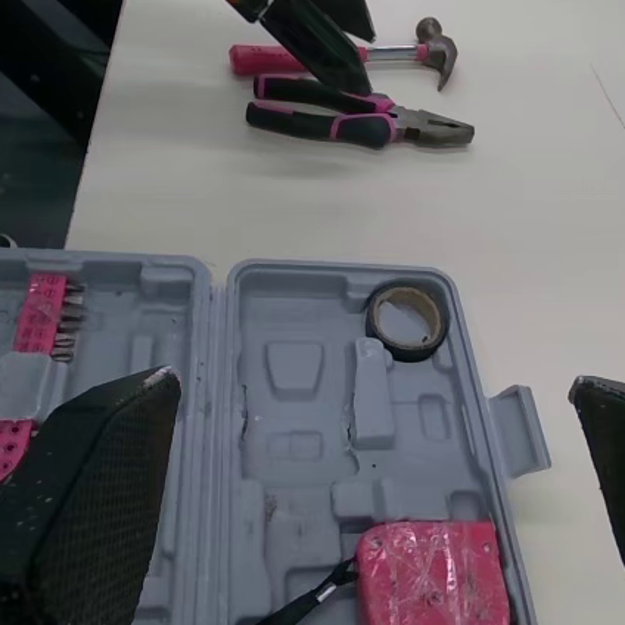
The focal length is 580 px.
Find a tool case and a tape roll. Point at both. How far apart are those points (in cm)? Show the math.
Tool case: at (311, 441), depth: about 25.8 cm
Tape roll: at (400, 294), depth: about 30.3 cm
Gap in the image plane: about 8.3 cm
Depth gap = 30.3 - 25.8 = 4.5 cm
Distance = sqrt(gap in the image plane^2 + depth gap^2) = sqrt(8.3^2 + 4.5^2) = 9.4 cm
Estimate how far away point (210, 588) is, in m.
0.205
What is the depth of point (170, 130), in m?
0.366
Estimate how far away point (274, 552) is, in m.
0.228
